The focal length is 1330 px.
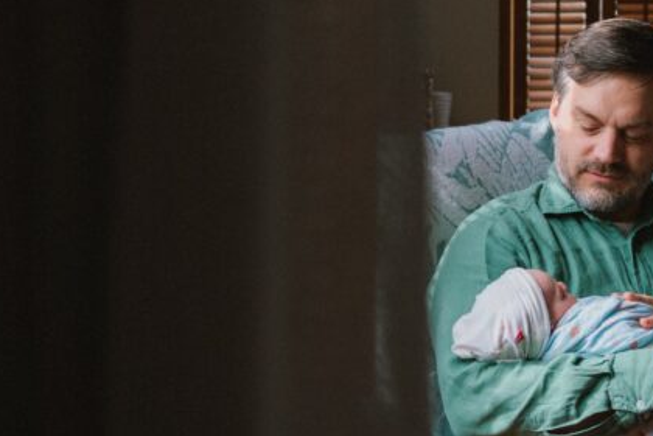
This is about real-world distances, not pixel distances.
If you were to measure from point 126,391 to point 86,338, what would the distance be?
3 cm

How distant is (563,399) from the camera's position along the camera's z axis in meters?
1.82

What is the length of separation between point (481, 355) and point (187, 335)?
1392 mm

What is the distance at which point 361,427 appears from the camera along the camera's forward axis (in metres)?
0.54

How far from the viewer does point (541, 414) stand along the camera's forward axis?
183cm

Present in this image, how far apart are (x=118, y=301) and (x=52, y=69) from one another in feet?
0.32

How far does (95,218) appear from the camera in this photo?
554 millimetres

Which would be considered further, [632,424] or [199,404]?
[632,424]

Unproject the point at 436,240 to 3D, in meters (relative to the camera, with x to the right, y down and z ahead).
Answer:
(0.19, 0.04, 2.27)

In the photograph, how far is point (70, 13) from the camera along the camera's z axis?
547 mm

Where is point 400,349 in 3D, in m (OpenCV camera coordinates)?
(0.03, 0.05, 0.54)

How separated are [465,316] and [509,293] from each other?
8cm

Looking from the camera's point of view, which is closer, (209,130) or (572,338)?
(209,130)

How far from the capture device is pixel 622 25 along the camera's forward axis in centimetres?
209

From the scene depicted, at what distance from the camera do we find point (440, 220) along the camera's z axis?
2353 millimetres

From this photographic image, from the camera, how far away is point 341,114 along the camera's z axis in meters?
0.54

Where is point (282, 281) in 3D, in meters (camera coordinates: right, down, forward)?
(-0.02, 0.03, 0.54)

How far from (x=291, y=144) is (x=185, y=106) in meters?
0.05

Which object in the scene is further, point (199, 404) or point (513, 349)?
point (513, 349)

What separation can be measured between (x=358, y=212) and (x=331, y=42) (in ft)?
0.23

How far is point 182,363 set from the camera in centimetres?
54
